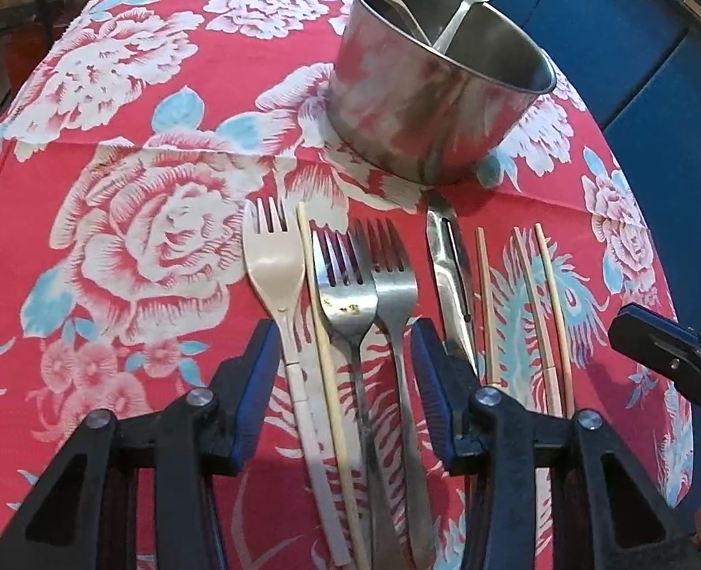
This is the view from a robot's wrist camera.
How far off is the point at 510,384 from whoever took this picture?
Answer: Estimated at 16.2 cm.
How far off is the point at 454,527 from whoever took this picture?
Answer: Estimated at 12.9 cm.
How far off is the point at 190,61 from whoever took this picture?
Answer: Estimated at 18.6 cm.
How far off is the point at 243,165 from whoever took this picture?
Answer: Estimated at 16.6 cm.
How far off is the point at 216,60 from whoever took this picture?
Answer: Estimated at 19.1 cm.
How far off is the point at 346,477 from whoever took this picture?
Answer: Estimated at 12.7 cm.
